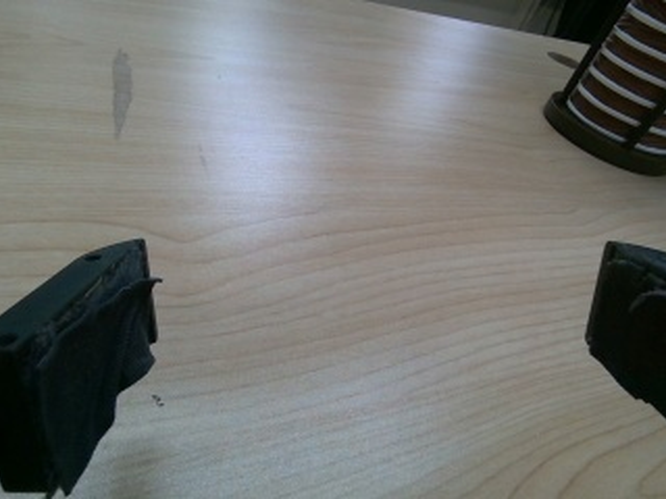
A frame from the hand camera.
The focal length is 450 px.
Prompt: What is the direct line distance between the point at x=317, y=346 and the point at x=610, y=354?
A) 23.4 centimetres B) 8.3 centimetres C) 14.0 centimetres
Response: B)

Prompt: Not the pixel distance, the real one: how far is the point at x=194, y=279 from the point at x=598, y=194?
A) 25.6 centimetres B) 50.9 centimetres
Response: A)

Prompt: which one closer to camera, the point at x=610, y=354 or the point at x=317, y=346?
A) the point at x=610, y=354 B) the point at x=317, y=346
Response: A)

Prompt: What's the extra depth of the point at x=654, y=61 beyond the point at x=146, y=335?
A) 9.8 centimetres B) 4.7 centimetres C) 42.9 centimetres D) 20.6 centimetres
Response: D)

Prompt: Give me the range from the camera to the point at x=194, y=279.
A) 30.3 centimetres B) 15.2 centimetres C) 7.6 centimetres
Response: B)

